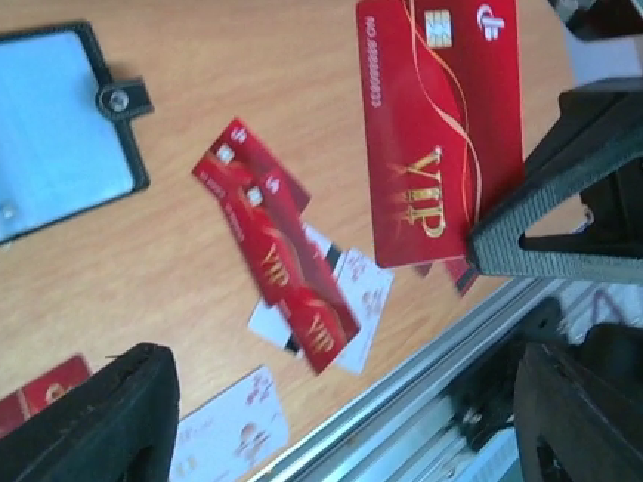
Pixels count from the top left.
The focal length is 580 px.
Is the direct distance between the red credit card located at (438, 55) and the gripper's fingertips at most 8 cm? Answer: no
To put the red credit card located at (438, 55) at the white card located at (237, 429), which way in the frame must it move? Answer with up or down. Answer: down
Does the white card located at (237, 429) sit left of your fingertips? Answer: yes
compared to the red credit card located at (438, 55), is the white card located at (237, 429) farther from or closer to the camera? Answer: farther
